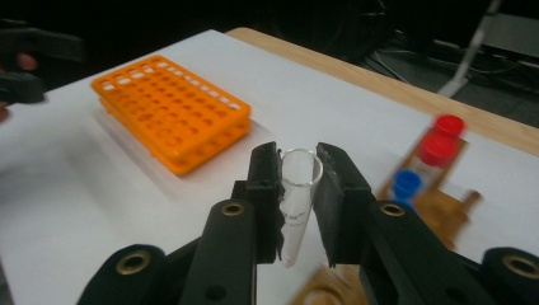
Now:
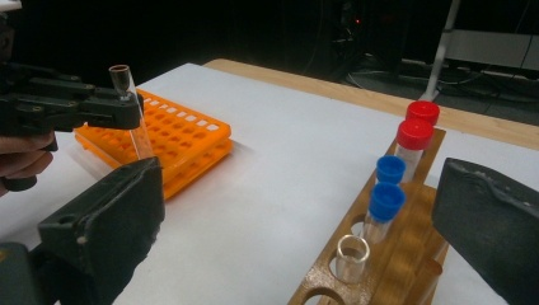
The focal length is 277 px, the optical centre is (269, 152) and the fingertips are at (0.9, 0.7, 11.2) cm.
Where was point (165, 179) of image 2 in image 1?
[184, 155]
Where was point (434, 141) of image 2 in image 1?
[454, 154]
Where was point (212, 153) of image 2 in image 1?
[231, 132]
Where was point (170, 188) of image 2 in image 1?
[188, 164]
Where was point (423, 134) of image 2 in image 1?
[446, 152]
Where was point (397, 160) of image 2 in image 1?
[414, 176]
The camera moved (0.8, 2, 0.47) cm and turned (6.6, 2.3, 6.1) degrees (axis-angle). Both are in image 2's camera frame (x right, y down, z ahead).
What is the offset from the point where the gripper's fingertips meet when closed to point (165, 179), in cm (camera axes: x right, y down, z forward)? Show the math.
Same point in image 1: (184, 155)
Lens distortion: small
Without the rotation = (184, 155) rotated by (-6.6, -2.3, -6.1) degrees = (173, 197)
Disparity in y = 197 − 179 = 18 px
Pixels from centre = 197 − 152 = 45 px
Depth = (focal length × move down − pixels from centre × move ahead) ÷ disparity = (277 × 2 − 45 × 0.47) ÷ 18 = (554 − 21.15) ÷ 18 = 532.85 ÷ 18 = 29.6 cm
Right of the camera = (x − centre x) × depth ÷ focal length = (165 − 269) × 29.6 ÷ 277 = -11.1 cm
Down from the camera = (y − centre y) × depth ÷ focal length = (179 − 152) × 29.6 ÷ 277 = 2.9 cm
From the fingertips = (right, down, depth) − fingertips = (-11.1, 2.9, 29.6) − (0.9, 0.7, 11.2) = (-12.0, 2.2, 18.4) cm
Between the fingers? no
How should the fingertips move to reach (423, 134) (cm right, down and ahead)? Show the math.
Same point in image 1: (446, 152)
Lens distortion: small
Without the rotation = (446, 152) rotated by (-6.6, -2.3, -6.1) degrees = (432, 166)
Disparity in y = 166 − 134 = 32 px
Pixels from centre = 166 − 152 = 14 px
Depth = (focal length × move down − pixels from centre × move ahead) ÷ disparity = (277 × 2 − 14 × 0.47) ÷ 32 = (554 − 6.58) ÷ 32 = 547.42 ÷ 32 = 17.1 cm
Right of the camera = (x − centre x) × depth ÷ focal length = (423 − 269) × 17.1 ÷ 277 = 9.5 cm
Down from the camera = (y − centre y) × depth ÷ focal length = (134 − 152) × 17.1 ÷ 277 = -1.1 cm
From the fingertips = (right, down, depth) − fingertips = (9.5, -1.1, 17.1) − (0.9, 0.7, 11.2) = (8.6, -1.8, 5.9) cm
Between the fingers? no
